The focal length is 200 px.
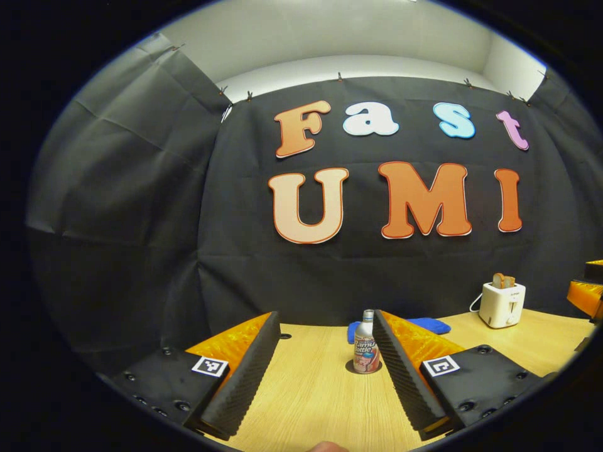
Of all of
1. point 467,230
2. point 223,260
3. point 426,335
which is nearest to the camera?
point 426,335

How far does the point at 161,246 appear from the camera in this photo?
1.982 ft

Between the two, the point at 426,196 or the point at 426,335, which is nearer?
the point at 426,335

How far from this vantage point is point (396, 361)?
0.07 meters

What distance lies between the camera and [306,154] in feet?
2.12

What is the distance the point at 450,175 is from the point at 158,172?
1026 millimetres

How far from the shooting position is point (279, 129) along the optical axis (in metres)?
0.70

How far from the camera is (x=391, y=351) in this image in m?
0.09

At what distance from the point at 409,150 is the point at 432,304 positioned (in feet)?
1.95

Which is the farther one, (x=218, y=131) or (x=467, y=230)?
(x=218, y=131)

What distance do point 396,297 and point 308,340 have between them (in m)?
0.31

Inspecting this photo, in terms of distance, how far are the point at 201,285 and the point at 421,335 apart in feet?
2.65

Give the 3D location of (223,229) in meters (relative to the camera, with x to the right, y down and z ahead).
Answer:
(-0.284, 0.013, 0.696)

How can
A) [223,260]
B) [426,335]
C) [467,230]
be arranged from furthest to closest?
1. [223,260]
2. [467,230]
3. [426,335]

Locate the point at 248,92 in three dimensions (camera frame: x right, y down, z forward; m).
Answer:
(-0.322, -0.844, 0.864)

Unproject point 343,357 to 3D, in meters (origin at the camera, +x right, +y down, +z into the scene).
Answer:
(0.099, 0.387, 0.407)

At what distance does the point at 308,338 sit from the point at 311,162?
0.65 m

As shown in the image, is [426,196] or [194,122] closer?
[426,196]

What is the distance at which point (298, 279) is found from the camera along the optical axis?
0.61 m

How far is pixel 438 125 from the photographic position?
51.8cm

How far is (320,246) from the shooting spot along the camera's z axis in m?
0.60

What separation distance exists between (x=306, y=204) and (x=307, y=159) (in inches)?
7.17

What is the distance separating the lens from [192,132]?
28.99 inches
